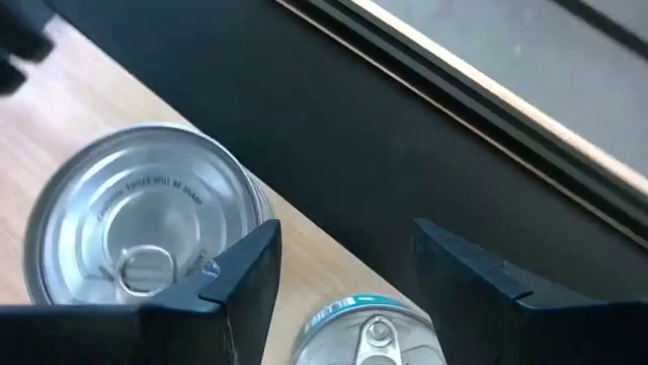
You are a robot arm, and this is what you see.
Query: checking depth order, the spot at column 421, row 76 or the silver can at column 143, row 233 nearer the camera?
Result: The silver can at column 143, row 233
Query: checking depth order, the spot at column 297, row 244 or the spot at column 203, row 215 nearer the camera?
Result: The spot at column 203, row 215
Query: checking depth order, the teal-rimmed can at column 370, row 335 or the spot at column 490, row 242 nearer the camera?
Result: The teal-rimmed can at column 370, row 335
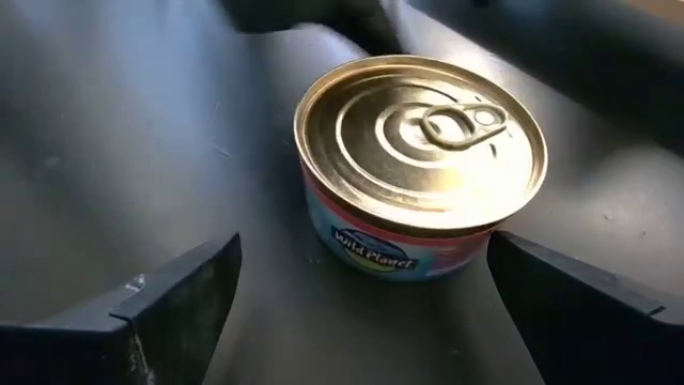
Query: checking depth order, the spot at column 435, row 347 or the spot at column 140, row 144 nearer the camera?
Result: The spot at column 435, row 347
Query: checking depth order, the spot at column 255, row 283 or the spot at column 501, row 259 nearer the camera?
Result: The spot at column 501, row 259
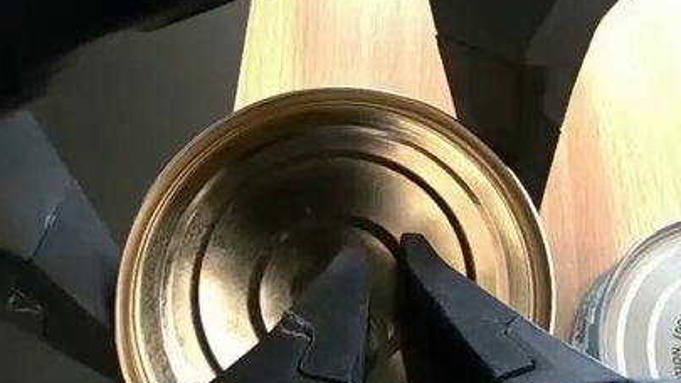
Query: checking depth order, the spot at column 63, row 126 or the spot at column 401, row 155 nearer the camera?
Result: The spot at column 401, row 155
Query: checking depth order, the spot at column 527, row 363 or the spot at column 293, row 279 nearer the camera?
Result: The spot at column 527, row 363
